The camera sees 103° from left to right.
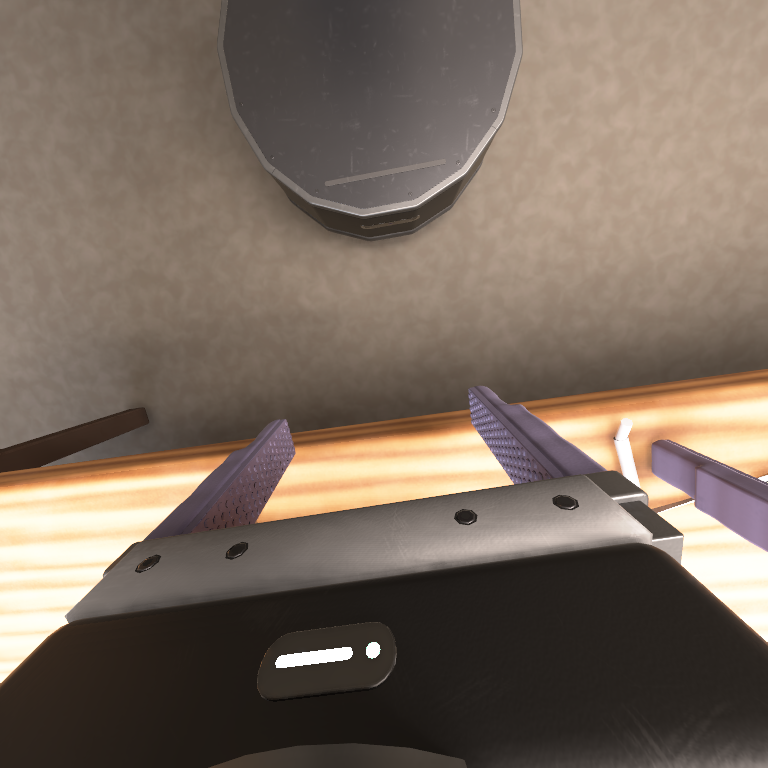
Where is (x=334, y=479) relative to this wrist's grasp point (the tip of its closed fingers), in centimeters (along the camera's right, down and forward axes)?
(-3.3, 4.6, 3.2)

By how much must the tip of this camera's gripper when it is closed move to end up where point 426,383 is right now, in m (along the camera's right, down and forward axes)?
(0.137, -0.024, 0.766)

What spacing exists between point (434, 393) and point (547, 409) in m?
0.743

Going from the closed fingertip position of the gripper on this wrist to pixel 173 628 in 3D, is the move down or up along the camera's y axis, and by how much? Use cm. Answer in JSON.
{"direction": "down", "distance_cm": 1.8}

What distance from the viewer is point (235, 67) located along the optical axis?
1.941 ft

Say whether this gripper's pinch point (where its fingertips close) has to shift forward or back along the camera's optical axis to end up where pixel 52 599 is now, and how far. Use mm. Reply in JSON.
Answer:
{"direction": "forward", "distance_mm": 62}

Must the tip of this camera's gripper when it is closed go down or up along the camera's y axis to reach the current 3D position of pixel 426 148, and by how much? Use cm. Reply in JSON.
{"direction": "up", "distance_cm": 49.7}

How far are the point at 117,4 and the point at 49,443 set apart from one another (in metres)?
1.145

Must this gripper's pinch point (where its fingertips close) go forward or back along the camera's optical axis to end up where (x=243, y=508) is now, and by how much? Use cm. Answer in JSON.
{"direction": "back", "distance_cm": 6.1}

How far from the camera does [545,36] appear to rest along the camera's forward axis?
76.9 centimetres

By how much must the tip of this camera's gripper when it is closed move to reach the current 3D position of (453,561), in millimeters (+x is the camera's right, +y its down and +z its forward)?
(15, 9, -130)

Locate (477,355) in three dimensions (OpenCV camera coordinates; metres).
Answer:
(0.288, -0.088, 0.928)

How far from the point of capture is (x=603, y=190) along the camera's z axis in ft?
2.721

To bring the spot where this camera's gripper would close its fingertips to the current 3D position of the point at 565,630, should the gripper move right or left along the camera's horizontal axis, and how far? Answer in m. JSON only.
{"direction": "right", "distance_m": 0.027}

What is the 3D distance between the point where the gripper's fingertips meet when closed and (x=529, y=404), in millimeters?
124

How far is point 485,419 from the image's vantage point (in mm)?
149

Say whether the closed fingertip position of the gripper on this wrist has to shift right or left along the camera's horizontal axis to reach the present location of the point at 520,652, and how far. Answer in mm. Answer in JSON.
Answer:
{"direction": "right", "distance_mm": 20}

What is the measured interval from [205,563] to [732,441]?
302mm

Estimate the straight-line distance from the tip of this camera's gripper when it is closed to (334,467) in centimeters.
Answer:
5.7

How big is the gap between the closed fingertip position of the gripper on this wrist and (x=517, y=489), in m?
0.120
